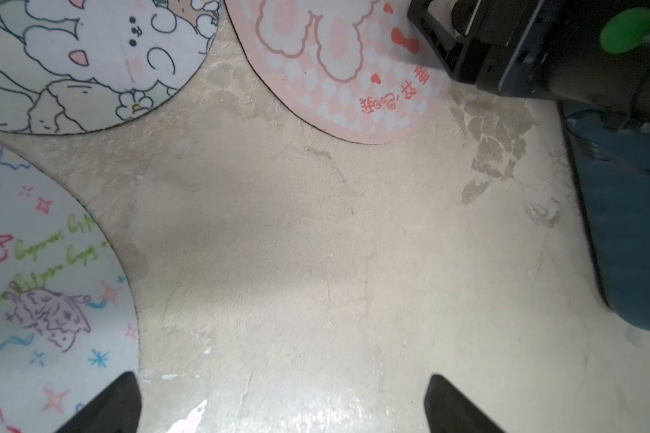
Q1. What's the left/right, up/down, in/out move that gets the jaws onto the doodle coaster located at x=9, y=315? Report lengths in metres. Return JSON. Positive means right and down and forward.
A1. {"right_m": -0.117, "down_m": -0.001, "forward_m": 0.031}

